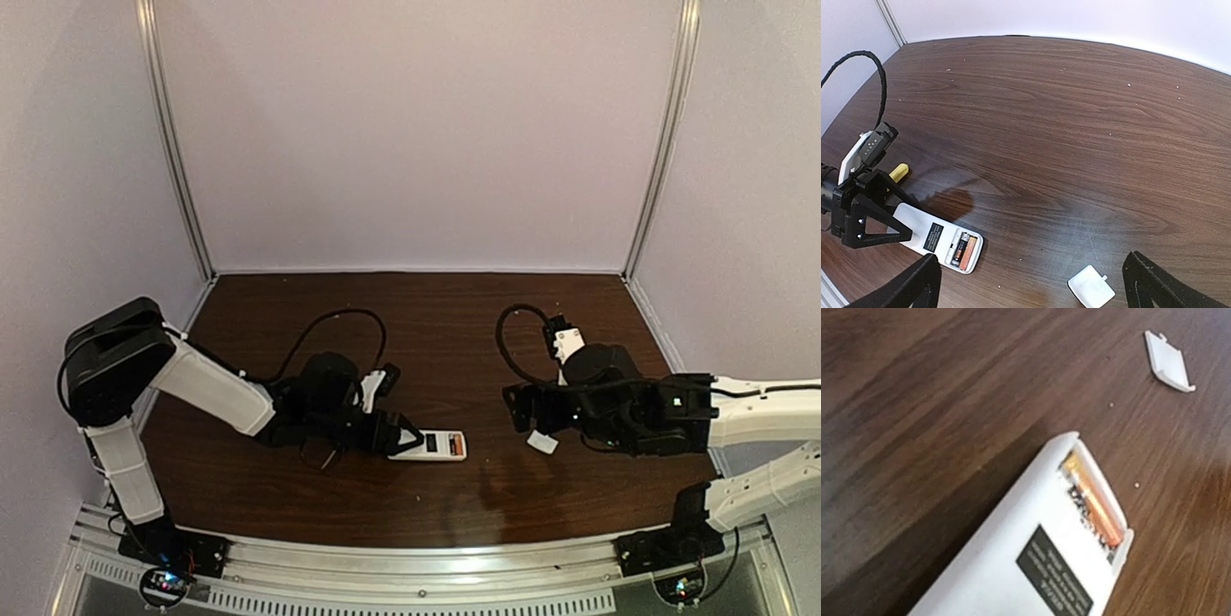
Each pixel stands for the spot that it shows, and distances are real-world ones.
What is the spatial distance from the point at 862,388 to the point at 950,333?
0.042m

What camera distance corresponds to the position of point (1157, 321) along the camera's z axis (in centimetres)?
27.5

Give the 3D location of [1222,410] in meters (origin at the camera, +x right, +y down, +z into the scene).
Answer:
(0.175, -0.043, 0.337)

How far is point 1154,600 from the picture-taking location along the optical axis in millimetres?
199

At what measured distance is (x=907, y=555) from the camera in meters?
0.112

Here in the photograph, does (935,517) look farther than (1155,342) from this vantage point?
No

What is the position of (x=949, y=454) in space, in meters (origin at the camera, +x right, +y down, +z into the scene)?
(-0.024, -0.002, 0.129)

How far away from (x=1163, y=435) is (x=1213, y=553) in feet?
0.316

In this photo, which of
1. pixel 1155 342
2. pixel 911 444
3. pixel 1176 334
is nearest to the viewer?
pixel 911 444

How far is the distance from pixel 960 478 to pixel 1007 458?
2.2 centimetres

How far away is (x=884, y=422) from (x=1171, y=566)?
6.86 inches

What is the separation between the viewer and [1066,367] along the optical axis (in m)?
0.184

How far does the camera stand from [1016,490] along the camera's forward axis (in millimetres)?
130

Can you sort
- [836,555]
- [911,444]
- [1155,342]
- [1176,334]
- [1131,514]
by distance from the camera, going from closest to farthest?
[836,555]
[911,444]
[1131,514]
[1155,342]
[1176,334]

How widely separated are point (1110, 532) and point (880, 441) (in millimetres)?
90

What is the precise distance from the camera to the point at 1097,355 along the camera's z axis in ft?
0.672

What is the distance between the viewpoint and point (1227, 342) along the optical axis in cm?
41.3

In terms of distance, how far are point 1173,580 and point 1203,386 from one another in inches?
6.72

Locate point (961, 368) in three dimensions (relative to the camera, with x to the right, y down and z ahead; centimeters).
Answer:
(-2.2, -3.2, 14.0)

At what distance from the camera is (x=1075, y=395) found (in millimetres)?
183

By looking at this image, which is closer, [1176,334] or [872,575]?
[872,575]

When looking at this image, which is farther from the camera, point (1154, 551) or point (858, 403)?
point (1154, 551)

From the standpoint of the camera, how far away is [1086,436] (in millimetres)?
183
